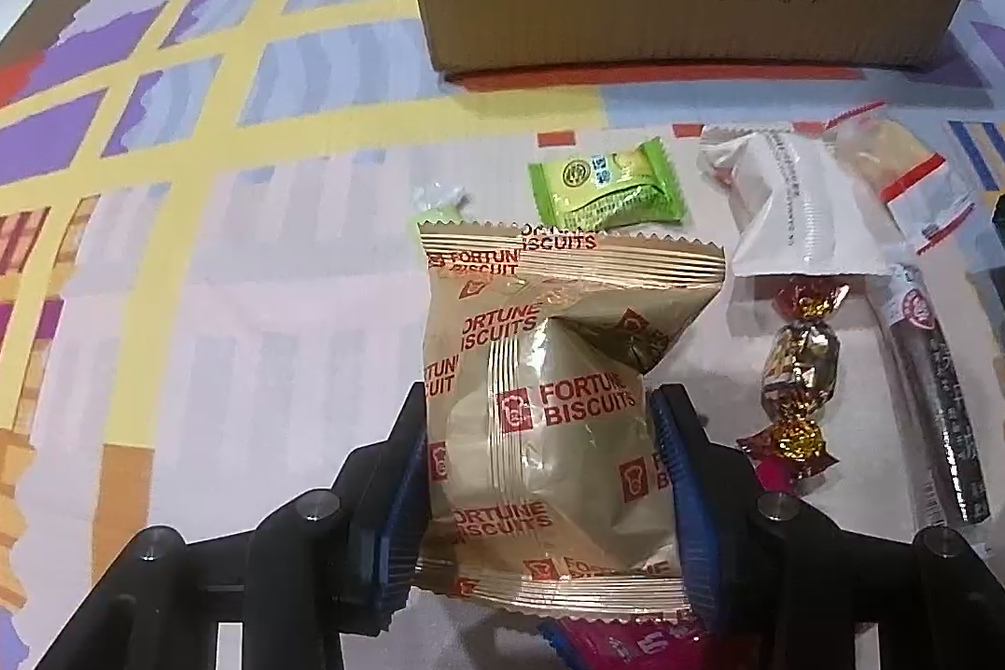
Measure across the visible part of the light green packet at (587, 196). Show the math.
True size ≈ 4.5 cm
Edge pixels: (538, 207), (676, 177)
Apparent size = √((676 - 538)² + (207 - 177)²) = 141 px
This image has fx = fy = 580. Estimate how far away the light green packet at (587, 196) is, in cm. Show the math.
Depth = focal length × true size / apparent size = 580 × 4.5 / 141 = 18.5 cm
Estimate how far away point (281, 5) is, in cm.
27.6
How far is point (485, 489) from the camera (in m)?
0.088
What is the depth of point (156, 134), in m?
0.224
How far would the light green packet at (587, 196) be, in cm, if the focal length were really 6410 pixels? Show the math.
Depth = focal length × true size / apparent size = 6410 × 4.5 / 141 = 204.6 cm
